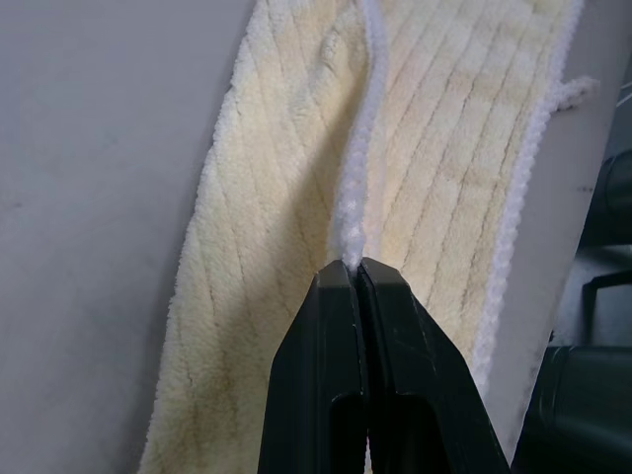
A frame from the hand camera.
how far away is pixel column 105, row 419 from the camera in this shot 13.5 cm
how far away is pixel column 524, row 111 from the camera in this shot 18.4 cm
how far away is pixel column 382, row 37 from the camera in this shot 18.4 cm
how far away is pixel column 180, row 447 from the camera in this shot 10.9 cm
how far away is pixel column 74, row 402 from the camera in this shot 14.0 cm
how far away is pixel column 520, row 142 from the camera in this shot 17.6 cm
